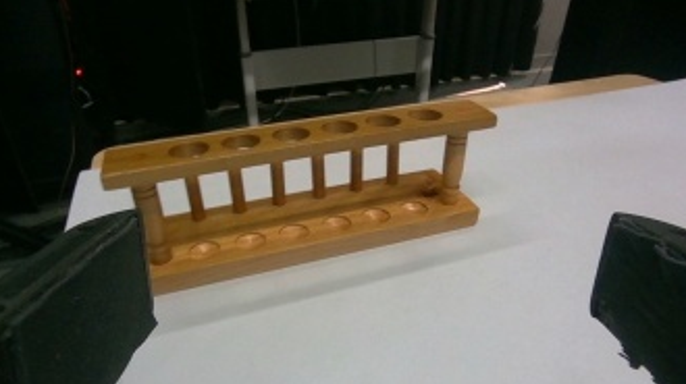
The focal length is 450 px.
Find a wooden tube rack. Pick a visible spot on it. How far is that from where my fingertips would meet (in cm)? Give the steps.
Where the fingertips would meet: pixel (366, 240), depth ≈ 11.4 cm
Wooden tube rack: pixel (213, 245), depth ≈ 29.8 cm
Ahead = object depth − fingertip depth = 29.8 − 11.4 = 18.4 cm
Right of the fingertips ≈ -8.6 cm
Down from the fingertips ≈ 1.6 cm
Total distance = √(ahead² + right² + down²) = √(18.4² + (-8.6)² + 1.6²) = 20.4 cm
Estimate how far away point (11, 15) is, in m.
1.104
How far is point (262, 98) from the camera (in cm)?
225.0
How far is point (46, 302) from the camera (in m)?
0.062
